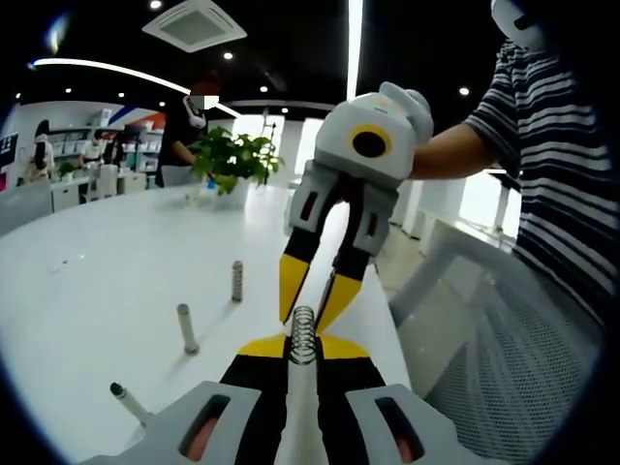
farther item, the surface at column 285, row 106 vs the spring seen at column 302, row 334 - the surface at column 285, row 106
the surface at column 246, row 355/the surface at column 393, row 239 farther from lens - the surface at column 393, row 239
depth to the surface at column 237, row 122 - 481.3 cm
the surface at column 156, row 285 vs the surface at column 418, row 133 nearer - the surface at column 418, row 133
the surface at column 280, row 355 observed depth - 8.3 cm
